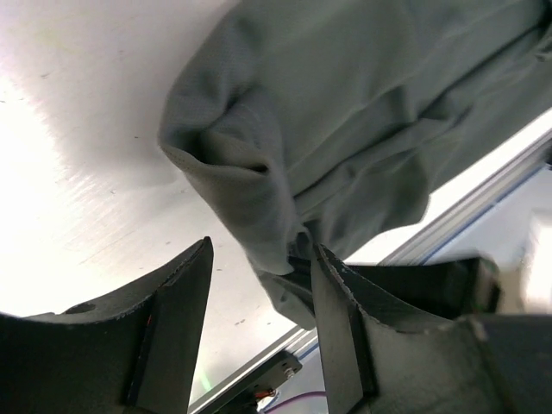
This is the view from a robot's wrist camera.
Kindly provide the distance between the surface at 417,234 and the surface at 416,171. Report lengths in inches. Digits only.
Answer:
5.1
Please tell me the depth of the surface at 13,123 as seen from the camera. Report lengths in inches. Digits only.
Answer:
4.7
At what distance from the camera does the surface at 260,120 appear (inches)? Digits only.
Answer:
6.2
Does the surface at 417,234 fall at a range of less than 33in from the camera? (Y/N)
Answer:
Y.
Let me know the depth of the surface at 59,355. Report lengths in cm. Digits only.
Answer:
5.0
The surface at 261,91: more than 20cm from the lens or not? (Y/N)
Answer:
N.
